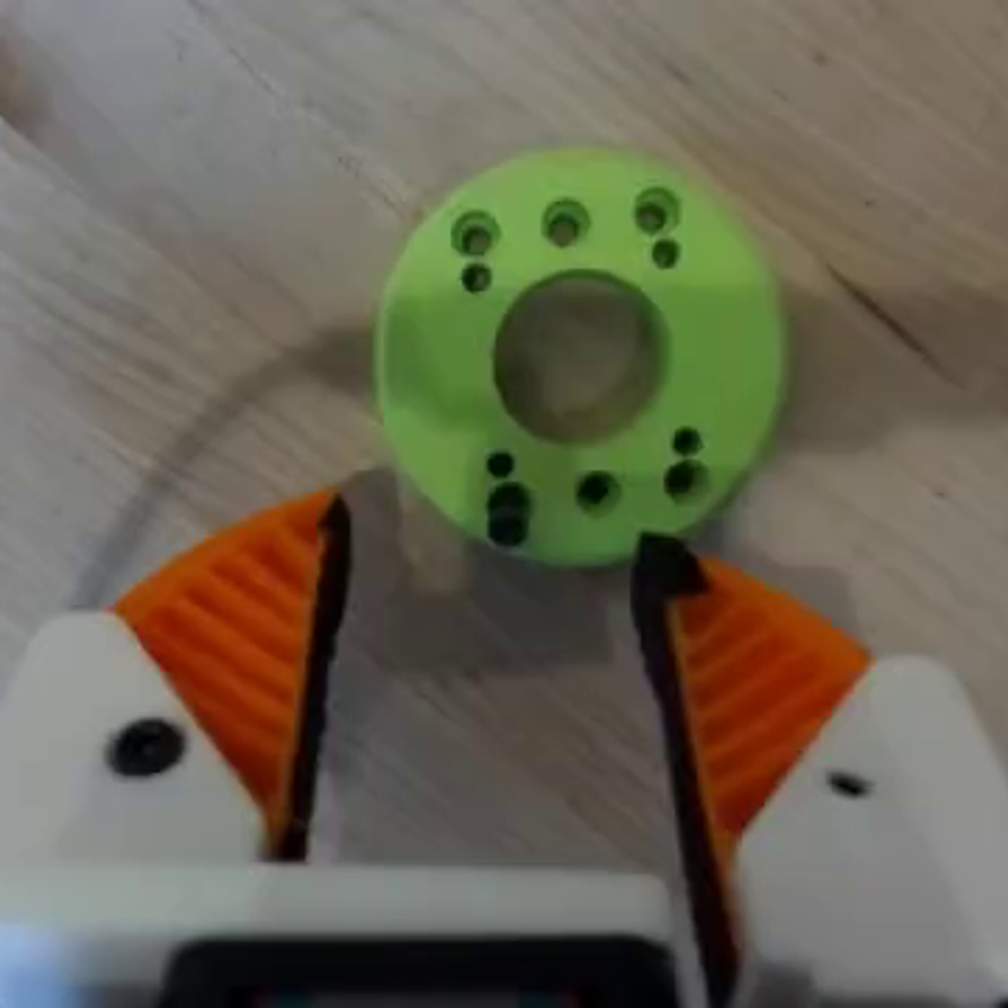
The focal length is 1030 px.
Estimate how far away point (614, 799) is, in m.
0.245
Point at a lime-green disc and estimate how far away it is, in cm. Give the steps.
Location: (569, 211)
Endpoints: (581, 152), (581, 564)
Span in pixels = 564 - 152 = 412 px
Real span ≈ 8.6 cm
Depth = focal length · real span / span in pixels = 1030 · 8.6 / 412 = 21.5 cm
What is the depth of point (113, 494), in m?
0.238
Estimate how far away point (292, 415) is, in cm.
23.6
